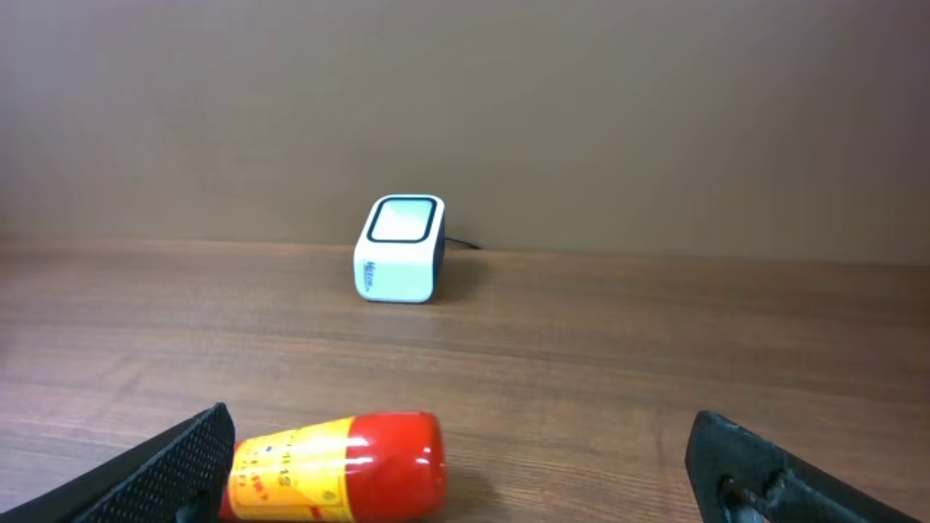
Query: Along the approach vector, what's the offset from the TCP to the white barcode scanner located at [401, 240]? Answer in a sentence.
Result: The gripper's remaining advance to be level with the white barcode scanner located at [401, 240] is 16.2 inches.
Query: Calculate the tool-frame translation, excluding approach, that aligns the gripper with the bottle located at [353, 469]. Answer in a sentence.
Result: Lining the jaws up with the bottle located at [353, 469] requires a translation of 2.1 inches to the left and 4.8 inches down.
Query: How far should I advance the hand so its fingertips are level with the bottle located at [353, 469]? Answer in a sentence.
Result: Along the tool axis, the bottle located at [353, 469] sits beyond the tool tip by 3.8 inches.
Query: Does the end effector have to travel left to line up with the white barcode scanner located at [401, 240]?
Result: Yes
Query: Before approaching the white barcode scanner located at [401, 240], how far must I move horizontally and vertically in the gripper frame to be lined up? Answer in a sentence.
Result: To center the white barcode scanner located at [401, 240] on the tool axis, the gripper moves 2.7 inches to the left and 5.0 inches down.
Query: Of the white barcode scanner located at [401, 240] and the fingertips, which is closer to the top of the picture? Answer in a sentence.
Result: The white barcode scanner located at [401, 240] is closer to the top edge than the fingertips.
